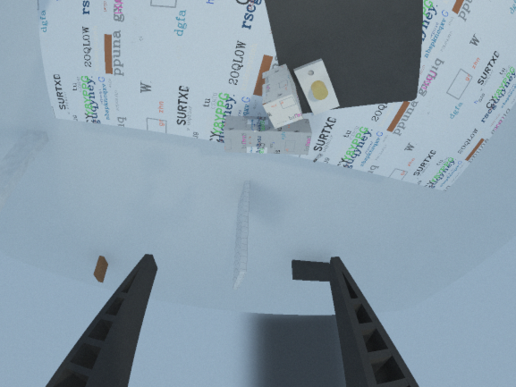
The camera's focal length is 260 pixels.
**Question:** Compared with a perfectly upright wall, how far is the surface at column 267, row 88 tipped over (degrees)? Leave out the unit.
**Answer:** 0

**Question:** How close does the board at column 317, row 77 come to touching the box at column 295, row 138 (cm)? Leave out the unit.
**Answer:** 1.8

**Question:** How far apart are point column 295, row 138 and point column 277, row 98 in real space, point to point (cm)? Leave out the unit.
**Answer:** 15.1

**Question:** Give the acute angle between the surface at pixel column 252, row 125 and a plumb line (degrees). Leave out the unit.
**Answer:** 0

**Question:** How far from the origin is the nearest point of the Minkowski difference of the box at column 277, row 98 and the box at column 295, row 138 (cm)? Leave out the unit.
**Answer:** 5.6

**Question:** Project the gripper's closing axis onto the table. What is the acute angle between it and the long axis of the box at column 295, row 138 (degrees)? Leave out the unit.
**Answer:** 2

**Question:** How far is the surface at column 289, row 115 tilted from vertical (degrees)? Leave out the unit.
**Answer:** 90

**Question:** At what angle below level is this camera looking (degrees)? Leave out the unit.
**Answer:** 42

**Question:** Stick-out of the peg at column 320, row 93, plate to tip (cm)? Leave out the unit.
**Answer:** 2.7

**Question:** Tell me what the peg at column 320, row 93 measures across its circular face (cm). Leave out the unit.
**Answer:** 2.8

